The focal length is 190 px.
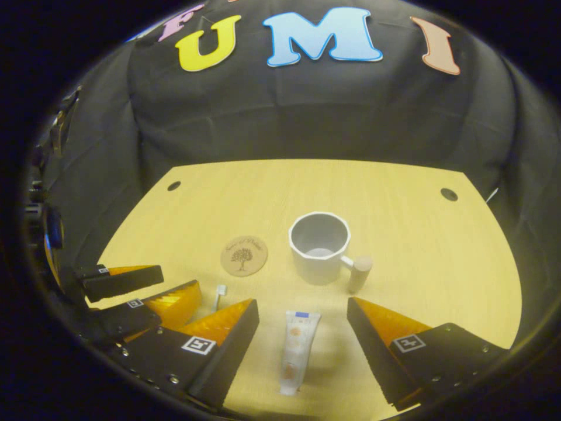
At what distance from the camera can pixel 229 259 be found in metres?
0.32

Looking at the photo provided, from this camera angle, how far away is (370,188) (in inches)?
16.94

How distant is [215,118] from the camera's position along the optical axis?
0.64m

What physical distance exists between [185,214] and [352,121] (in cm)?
58.5

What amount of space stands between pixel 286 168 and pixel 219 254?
33.8 cm

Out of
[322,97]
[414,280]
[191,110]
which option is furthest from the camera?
[191,110]

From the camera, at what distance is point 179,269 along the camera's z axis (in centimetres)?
31.4

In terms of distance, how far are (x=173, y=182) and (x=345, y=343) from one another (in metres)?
0.70

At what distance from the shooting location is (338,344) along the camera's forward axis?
0.601ft

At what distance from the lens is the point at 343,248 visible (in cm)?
19.4

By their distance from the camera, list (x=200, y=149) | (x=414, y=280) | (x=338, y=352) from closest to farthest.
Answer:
(x=338, y=352), (x=414, y=280), (x=200, y=149)

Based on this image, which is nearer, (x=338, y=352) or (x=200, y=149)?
(x=338, y=352)

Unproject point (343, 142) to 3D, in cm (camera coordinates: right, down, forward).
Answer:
(21.2, -27.0, 58.4)

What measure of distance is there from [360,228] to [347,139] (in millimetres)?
402

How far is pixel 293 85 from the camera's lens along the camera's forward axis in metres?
0.48

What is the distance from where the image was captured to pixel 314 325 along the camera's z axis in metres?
0.20

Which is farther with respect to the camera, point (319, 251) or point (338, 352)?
point (319, 251)

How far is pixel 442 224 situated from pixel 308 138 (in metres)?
0.52

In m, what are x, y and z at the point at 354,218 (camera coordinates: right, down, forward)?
(0.150, 0.019, 0.360)

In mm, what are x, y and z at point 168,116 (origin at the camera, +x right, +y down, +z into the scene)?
(-519, -471, 630)

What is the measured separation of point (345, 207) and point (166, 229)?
432mm

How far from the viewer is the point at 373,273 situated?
0.26m

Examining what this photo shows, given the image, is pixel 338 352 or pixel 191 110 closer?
pixel 338 352
